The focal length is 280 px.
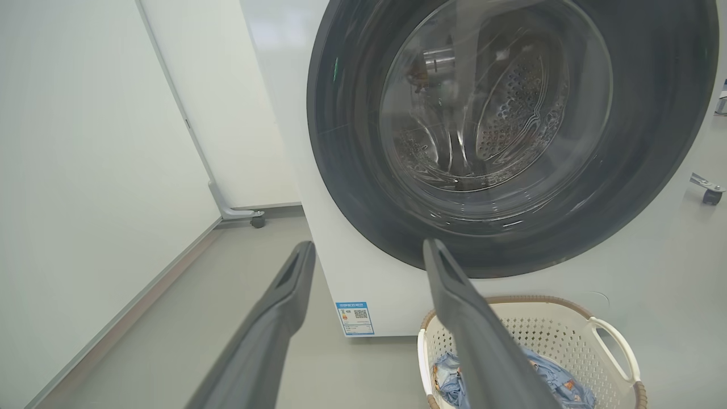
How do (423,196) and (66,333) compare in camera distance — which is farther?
(66,333)

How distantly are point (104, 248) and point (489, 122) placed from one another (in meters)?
0.870

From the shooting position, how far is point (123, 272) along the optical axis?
27.55 inches

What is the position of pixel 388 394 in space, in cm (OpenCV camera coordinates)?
(4.3, 33.5, 46.6)

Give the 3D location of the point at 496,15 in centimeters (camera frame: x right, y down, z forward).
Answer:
(14.1, -18.9, 28.9)

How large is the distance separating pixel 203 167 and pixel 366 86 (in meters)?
0.854

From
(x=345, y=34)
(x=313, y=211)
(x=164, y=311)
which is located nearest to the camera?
(x=345, y=34)

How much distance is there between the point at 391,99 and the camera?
1.163ft

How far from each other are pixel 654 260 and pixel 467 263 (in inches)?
10.94

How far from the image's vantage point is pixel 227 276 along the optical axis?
0.807 metres

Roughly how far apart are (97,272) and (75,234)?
0.349 feet

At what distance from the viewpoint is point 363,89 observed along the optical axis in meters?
0.341

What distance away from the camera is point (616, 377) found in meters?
0.331

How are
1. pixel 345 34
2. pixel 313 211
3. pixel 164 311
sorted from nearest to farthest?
1. pixel 345 34
2. pixel 313 211
3. pixel 164 311

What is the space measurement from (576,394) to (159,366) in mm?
769

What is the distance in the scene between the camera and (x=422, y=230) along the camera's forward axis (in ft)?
1.306

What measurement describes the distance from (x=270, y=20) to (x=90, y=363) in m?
0.841

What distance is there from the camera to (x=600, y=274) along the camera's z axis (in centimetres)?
40.8

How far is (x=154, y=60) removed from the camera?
2.630 feet

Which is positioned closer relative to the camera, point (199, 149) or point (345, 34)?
point (345, 34)

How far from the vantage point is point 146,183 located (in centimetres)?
77.1

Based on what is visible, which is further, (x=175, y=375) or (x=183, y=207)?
(x=183, y=207)

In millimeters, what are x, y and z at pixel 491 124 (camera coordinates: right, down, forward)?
(171, -94, 369)
